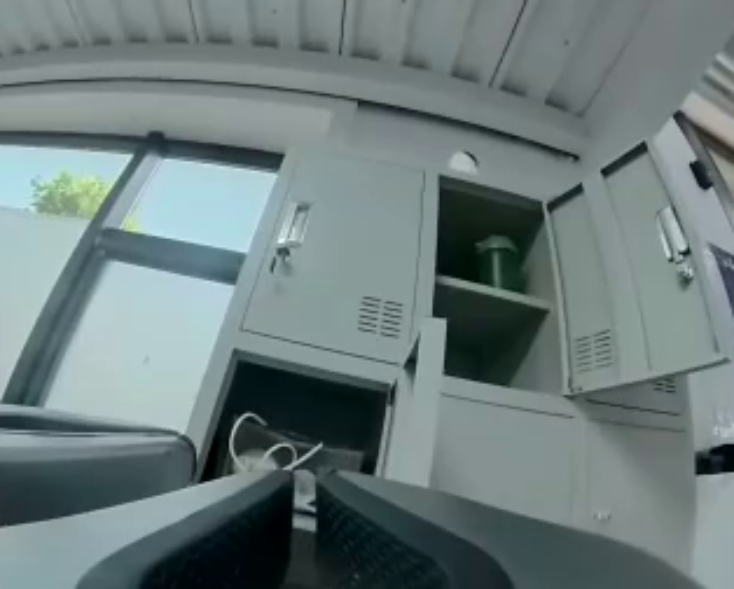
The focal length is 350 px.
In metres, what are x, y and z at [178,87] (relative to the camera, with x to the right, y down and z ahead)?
(-0.841, -0.977, 1.343)

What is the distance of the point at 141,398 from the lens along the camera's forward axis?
40.75 inches

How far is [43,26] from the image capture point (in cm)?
113.3

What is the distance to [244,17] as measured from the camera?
4.176ft

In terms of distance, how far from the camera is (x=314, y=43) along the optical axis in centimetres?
139.2

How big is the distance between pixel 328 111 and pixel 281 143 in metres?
0.31

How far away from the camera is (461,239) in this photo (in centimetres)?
81.9

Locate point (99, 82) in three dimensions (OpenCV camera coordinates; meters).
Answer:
(-1.311, -1.097, 1.302)

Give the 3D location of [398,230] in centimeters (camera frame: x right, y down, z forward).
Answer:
(5.7, -11.3, 62.2)

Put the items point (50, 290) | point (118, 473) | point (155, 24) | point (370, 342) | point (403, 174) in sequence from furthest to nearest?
point (155, 24), point (50, 290), point (403, 174), point (370, 342), point (118, 473)

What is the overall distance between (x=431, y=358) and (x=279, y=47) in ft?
5.57

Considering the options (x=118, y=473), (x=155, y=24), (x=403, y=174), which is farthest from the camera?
(x=155, y=24)

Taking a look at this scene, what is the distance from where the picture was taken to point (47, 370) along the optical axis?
978mm

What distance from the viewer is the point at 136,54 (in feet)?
4.18

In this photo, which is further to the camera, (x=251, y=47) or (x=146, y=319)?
(x=251, y=47)

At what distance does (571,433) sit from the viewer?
51.0cm

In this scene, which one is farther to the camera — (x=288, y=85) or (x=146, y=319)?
(x=288, y=85)

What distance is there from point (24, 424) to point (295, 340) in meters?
0.41

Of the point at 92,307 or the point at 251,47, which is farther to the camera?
the point at 251,47

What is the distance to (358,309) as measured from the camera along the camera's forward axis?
0.54 metres

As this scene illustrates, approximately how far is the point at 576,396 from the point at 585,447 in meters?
0.08

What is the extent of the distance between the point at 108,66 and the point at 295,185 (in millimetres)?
1558

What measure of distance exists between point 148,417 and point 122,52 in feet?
5.68
